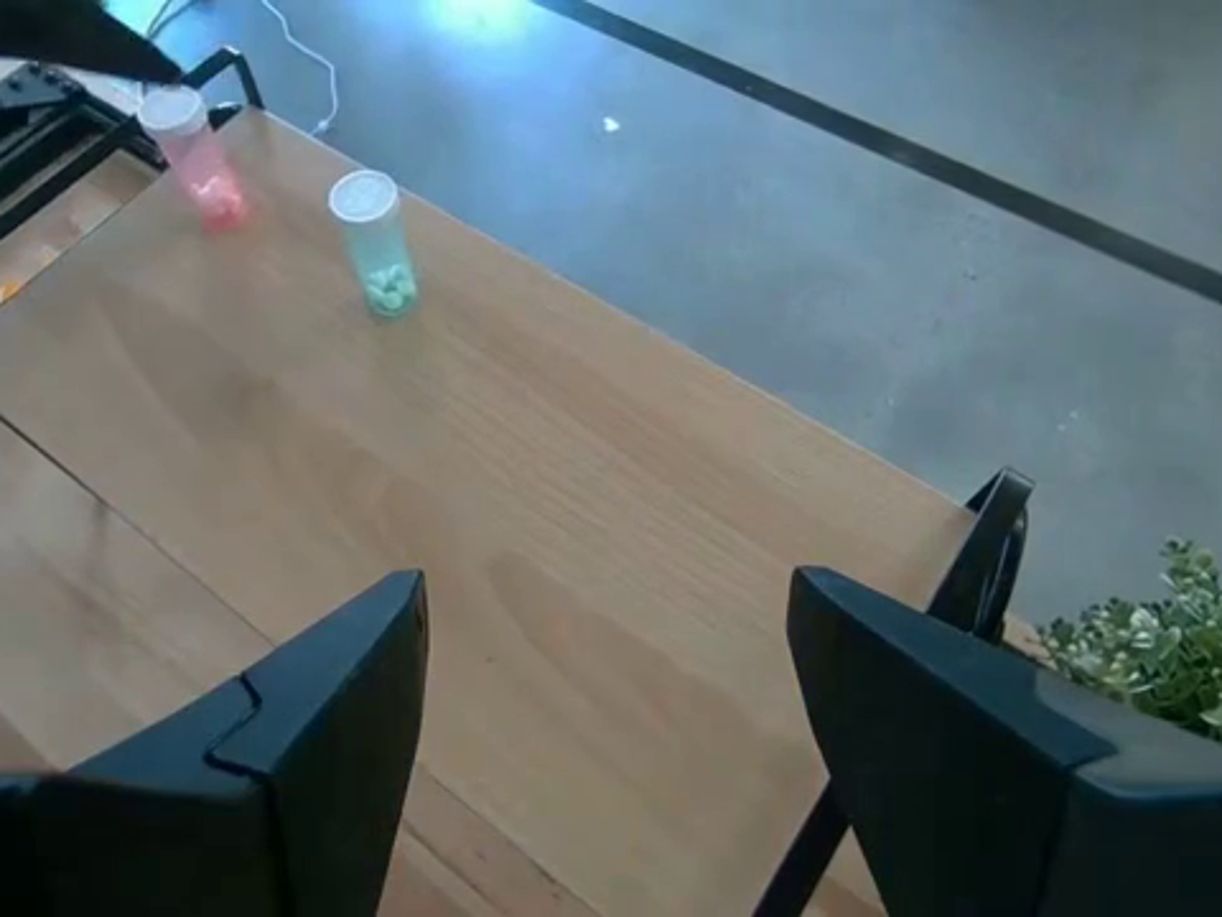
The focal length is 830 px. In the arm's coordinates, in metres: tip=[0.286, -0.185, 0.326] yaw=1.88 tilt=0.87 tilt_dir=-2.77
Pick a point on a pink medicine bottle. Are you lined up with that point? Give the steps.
Pink medicine bottle: at (199, 159)
Where the gripper would land if lowered straight down: (617, 795)
Gap right in the image ~ -0.174 m
Gap up in the image ~ 0.256 m
Image right, in the arm's axes = (cos(yaw), sin(yaw)) = (cos(1.88), sin(1.88)) = (-0.304, 0.953)
Image up, in the arm's axes = (-sin(yaw), cos(yaw)) = (-0.953, -0.304)
Move = gap right * image right + gap up * image up = -0.174 * (-0.304, 0.953) + 0.256 * (-0.953, -0.304) = (-0.191, -0.244) m
New position = tip + move = (0.286, -0.185) + (-0.191, -0.244) = (0.095, -0.429) m
Distance to move = sqrt((-0.191)**2 + (-0.244)**2) = 0.310 m
Lined up (within 0.02 m)? 0.310 >= 0.02, so no
